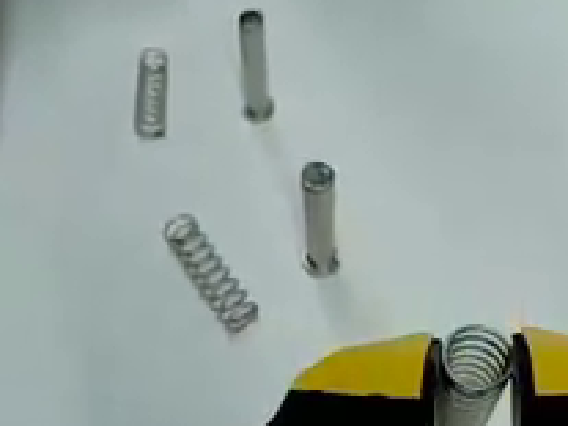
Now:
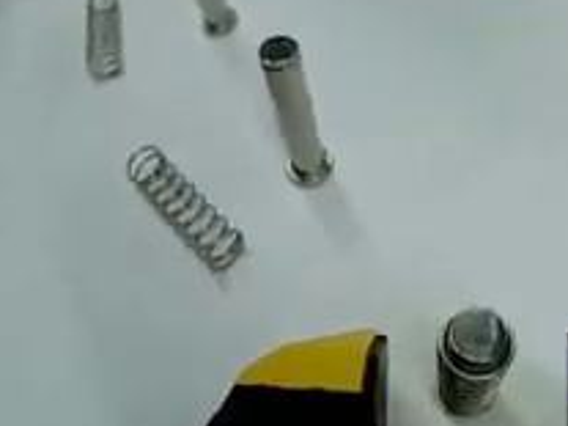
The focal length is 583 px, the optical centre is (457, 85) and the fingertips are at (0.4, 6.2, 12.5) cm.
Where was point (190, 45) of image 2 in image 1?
[230, 124]
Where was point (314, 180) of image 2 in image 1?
[324, 271]
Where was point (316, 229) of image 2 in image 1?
[322, 313]
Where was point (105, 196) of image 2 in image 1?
[137, 250]
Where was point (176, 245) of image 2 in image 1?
[198, 303]
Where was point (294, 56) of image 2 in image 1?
[329, 183]
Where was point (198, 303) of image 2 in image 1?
[211, 358]
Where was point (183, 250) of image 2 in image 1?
[203, 308]
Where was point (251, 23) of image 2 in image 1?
[282, 115]
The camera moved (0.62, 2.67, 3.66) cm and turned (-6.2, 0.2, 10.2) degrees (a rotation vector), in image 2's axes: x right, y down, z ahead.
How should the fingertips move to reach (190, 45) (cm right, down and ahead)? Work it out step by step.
In image 1: (230, 124)
Lens distortion: too large to triangulate
Depth ≈ 23.5 cm
Right of the camera ≈ -11.7 cm
Down from the camera ≈ -1.7 cm
From the fingertips = (right, down, depth) − fingertips = (-11.7, -1.7, 23.5) − (0.4, 6.2, 12.5) = (-12.1, -7.9, 11.0) cm
Between the fingers? no
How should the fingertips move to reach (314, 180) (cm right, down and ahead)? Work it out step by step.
In image 1: (324, 271)
Lens distortion: too large to triangulate
Depth ≈ 19.2 cm
Right of the camera ≈ -4.9 cm
Down from the camera ≈ 3.2 cm
From the fingertips = (right, down, depth) − fingertips = (-4.9, 3.2, 19.2) − (0.4, 6.2, 12.5) = (-5.3, -3.0, 6.7) cm
Between the fingers? no
